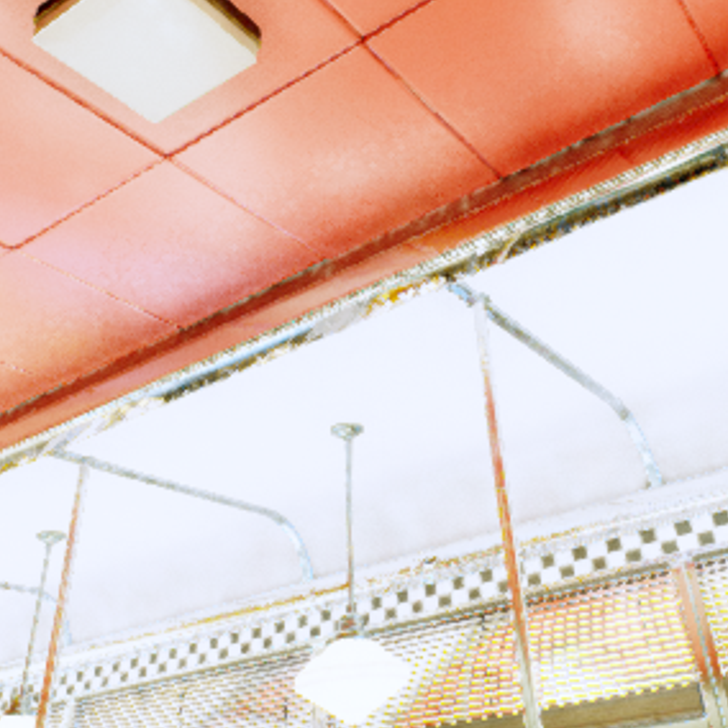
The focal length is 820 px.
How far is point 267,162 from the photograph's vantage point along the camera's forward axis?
2238mm

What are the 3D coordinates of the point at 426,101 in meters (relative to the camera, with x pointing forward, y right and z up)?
(2.03, 0.16, 0.68)

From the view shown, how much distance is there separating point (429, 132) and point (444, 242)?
13.6 inches

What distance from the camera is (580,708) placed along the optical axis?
12.0ft

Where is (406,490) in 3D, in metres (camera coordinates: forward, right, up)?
(4.30, 0.24, -0.60)

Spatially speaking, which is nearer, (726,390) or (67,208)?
(67,208)

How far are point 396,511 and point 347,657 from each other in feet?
4.33

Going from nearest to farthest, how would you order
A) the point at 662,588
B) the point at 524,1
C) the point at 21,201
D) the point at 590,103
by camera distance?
the point at 524,1, the point at 590,103, the point at 21,201, the point at 662,588

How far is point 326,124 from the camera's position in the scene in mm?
2104

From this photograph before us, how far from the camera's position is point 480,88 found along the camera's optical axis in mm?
1993

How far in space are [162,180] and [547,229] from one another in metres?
1.08

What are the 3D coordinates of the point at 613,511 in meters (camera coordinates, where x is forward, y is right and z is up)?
(3.71, 1.12, -0.63)

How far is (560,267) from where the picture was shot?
8.44 feet

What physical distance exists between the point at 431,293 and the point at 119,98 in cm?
119

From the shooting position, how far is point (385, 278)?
245 centimetres

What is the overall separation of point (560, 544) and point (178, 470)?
1789mm

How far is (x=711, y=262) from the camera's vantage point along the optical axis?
2576 mm

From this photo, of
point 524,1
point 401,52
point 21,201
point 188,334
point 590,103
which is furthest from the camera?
point 188,334

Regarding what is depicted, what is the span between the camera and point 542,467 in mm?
3930

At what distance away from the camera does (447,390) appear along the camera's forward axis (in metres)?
3.38

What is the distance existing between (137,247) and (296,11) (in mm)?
1064

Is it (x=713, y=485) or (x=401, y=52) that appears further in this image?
(x=713, y=485)

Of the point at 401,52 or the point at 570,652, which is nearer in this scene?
the point at 401,52
